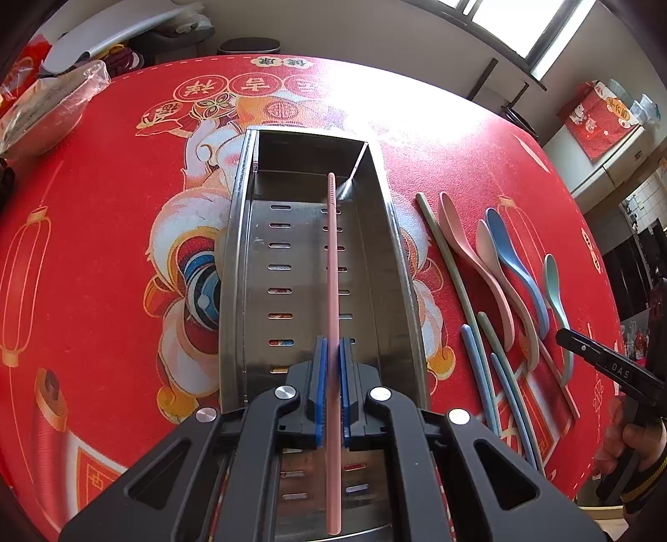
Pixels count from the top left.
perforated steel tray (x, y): (237, 267)
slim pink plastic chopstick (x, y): (332, 267)
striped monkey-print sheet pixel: not found
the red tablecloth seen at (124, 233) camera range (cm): 14.1
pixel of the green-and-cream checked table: green-and-cream checked table not found
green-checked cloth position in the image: not in this picture
